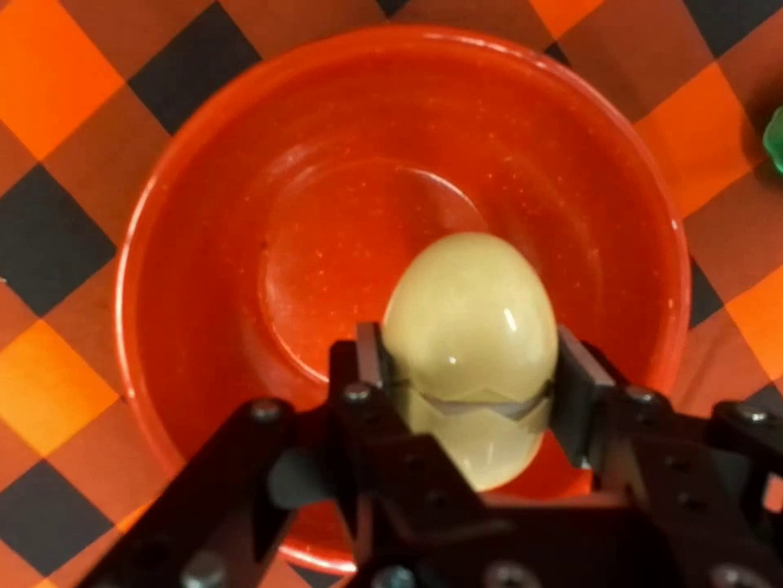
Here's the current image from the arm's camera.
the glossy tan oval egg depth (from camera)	142 mm.
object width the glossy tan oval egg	41 mm.
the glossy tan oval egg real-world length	63 mm.
